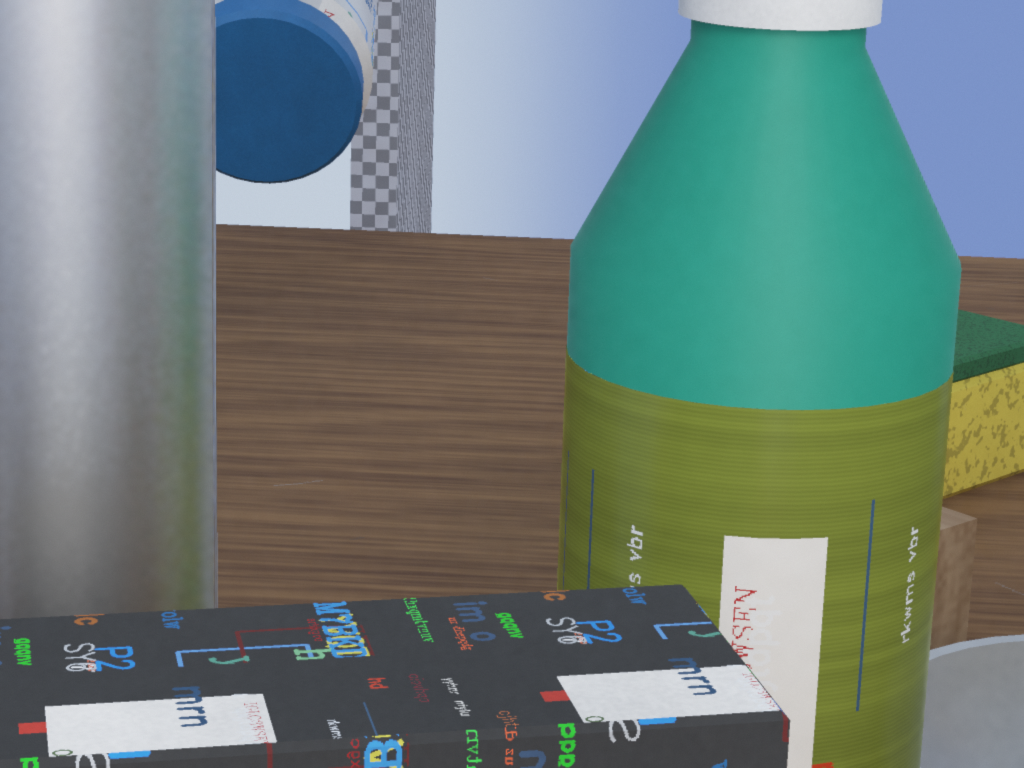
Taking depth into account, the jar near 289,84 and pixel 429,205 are 127.9 centimeters apart.
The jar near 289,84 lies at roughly 76.9 centimeters from the camera.
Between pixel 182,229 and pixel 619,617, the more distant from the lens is pixel 182,229.
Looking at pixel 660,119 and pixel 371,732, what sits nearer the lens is pixel 371,732.
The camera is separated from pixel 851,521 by 35.0 centimeters.
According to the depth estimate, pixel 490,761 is 23.5 centimeters from the camera.
